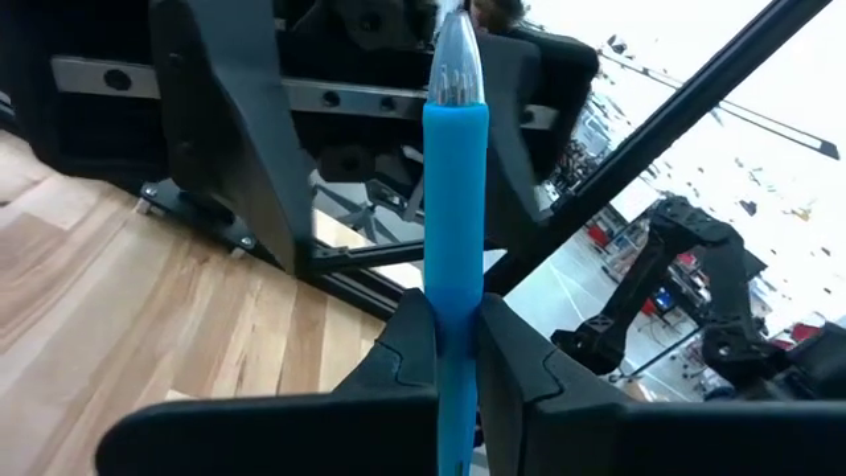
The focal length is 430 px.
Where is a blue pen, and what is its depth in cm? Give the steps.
Position in the image: (456, 110)
Edge pixels: (424, 243), (483, 243)
Size in the image = 483 - 424 = 59 px
Physical size: about 1.2 cm
Depth = focal length * physical size / size in the image = 430 * 1.2 / 59 = 8.7 cm
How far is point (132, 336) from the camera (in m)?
0.352
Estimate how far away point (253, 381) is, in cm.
39.7
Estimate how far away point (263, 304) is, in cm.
47.6
